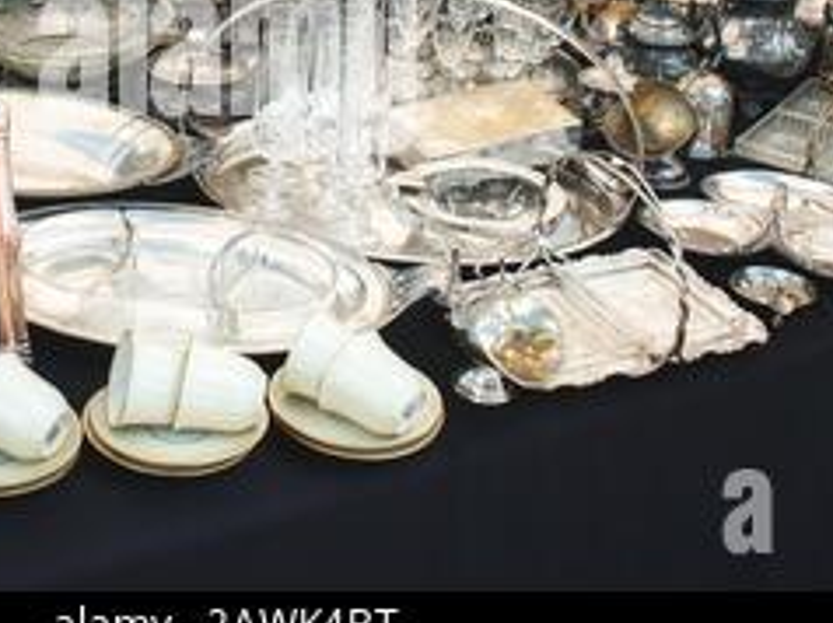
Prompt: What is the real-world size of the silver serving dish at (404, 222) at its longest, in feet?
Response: Approx. 1.3 feet.

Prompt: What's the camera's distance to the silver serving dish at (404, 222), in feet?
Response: Approx. 7.6 feet.

